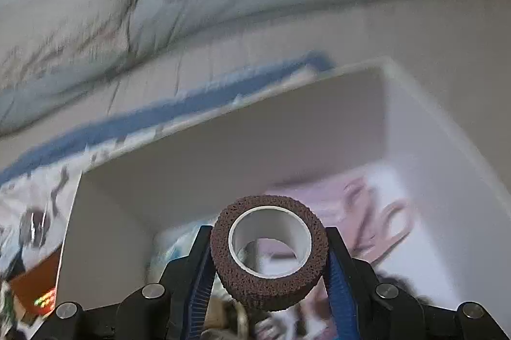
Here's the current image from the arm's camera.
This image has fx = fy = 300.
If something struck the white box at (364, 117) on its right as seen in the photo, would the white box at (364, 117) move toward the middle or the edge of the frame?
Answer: the middle
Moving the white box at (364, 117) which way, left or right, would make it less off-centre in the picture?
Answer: left
